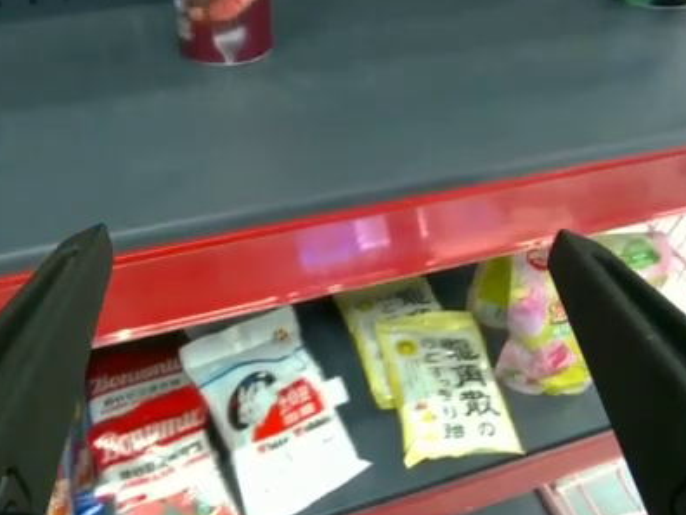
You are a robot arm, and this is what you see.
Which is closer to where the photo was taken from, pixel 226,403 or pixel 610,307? Between pixel 226,403 and pixel 610,307, the one closer to the camera is pixel 610,307.
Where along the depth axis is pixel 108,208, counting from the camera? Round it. The estimated depth of pixel 108,208 from the camera is 26 cm.
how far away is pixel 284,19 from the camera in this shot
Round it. Pixel 284,19 has a depth from the camera of 44 cm.
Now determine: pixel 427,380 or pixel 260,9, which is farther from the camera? Of pixel 427,380 and pixel 260,9, the more distant from the viewpoint is pixel 427,380.
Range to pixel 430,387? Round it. Along the camera's viewing axis, pixel 430,387 is 66 cm out.
